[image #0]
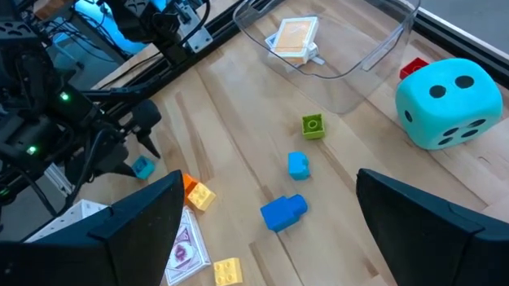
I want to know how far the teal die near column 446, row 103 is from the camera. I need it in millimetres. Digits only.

286

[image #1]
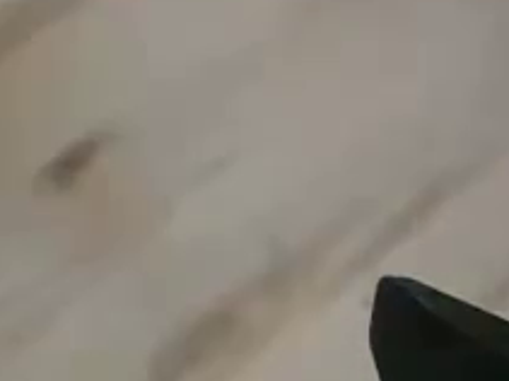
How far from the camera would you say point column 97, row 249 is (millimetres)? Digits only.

227

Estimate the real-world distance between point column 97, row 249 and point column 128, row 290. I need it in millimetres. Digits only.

16

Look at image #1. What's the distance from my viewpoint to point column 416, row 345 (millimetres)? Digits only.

103

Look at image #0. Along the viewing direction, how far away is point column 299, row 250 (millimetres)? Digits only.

352

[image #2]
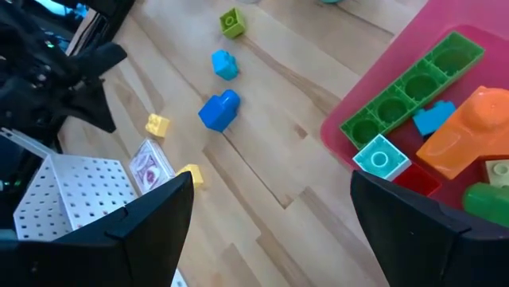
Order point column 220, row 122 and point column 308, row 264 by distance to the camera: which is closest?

point column 308, row 264

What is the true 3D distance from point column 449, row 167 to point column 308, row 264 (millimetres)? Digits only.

177

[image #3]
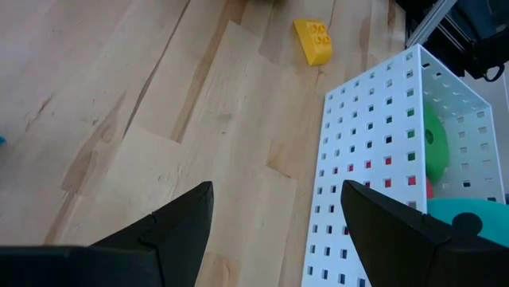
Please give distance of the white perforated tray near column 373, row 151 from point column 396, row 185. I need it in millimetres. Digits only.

41

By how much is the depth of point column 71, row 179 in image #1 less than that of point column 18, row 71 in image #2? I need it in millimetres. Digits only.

75

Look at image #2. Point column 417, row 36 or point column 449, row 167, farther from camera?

point column 417, row 36

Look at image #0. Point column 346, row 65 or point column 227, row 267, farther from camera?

point column 346, row 65

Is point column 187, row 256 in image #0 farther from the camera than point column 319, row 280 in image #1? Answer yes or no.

yes

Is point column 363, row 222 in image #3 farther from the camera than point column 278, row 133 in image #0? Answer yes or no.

no

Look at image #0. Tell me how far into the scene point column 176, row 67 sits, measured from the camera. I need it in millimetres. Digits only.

594

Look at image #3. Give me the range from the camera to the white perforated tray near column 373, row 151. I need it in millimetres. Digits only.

236

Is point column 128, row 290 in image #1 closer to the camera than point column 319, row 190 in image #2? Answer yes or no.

yes

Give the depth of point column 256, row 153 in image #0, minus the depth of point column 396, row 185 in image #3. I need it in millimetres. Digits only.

237

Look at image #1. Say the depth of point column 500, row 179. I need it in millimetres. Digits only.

274

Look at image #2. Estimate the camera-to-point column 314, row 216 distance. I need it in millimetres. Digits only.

298

